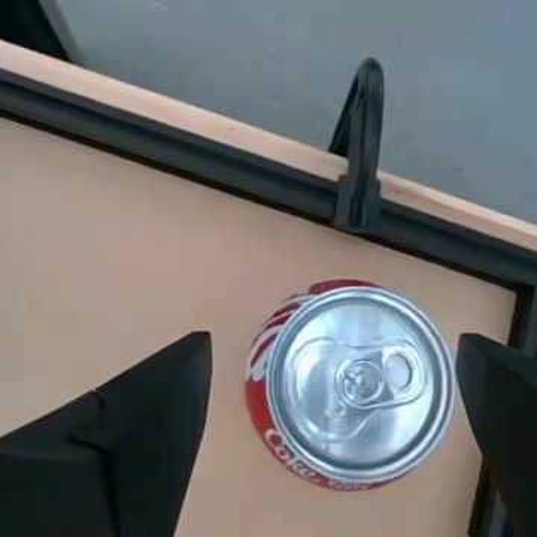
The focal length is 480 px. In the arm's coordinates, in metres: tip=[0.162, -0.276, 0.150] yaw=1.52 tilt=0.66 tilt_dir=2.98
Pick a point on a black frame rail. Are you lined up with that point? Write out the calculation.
Black frame rail: at (254, 161)
Spot straight below the gripper: (325, 363)
Gap right in the image ≈ -0.021 m
Gap up in the image ≈ 0.120 m
Image right, in the arm's axes = (cos(yaw), sin(yaw)) = (cos(1.52), sin(1.52)) = (0.051, 0.999)
Image up, in the arm's axes = (-sin(yaw), cos(yaw)) = (-0.999, 0.051)
Move = gap right × image right + gap up × image up = -0.021 × (0.051, 0.999) + 0.120 × (-0.999, 0.051) = (-0.121, -0.015) m
Target = tip + move = (0.162, -0.276) + (-0.121, -0.015) = (0.041, -0.291) m
Distance to move = √((-0.121)² + (-0.015)²) = 0.122 m
Lined up (within 0.02 m)? 0.122 ≥ 0.02, so no
